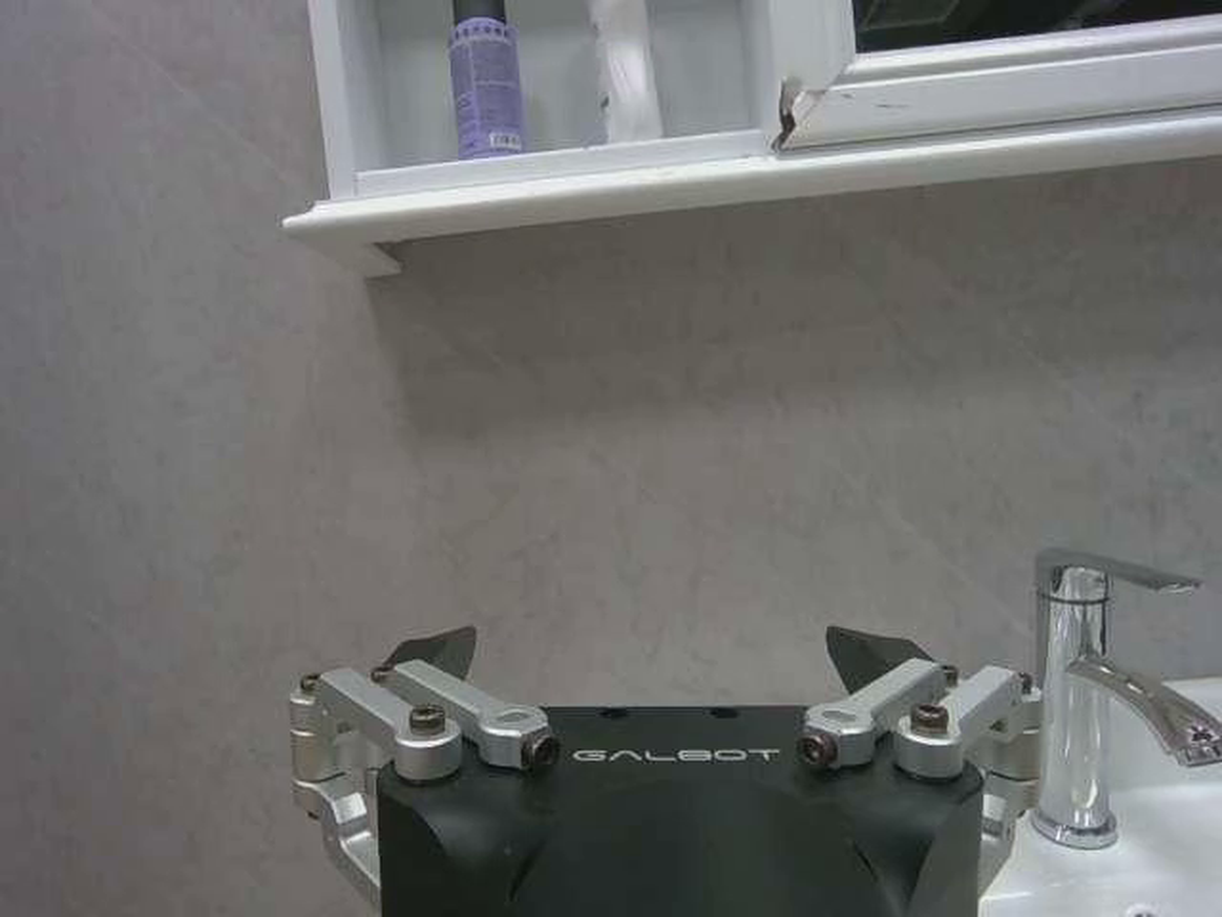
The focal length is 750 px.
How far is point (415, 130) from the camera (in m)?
0.55
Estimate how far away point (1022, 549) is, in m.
0.57
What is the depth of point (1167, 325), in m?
0.55
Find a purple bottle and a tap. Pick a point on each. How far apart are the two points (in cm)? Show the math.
Purple bottle: at (487, 79), depth ≈ 47.1 cm
Tap: at (1079, 698), depth ≈ 48.1 cm
Difference in the image plane ≈ 54.9 cm
Depth difference = 48.1 - 47.1 = 1.0 cm
Total distance = sqrt(difference in the image plane^2 + depth difference^2) = sqrt(54.9^2 + 1.0^2) = 54.9 cm
